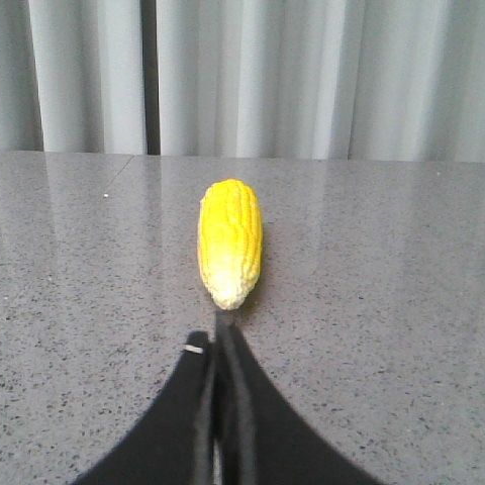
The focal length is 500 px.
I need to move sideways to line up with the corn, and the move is 1.0 cm to the right.
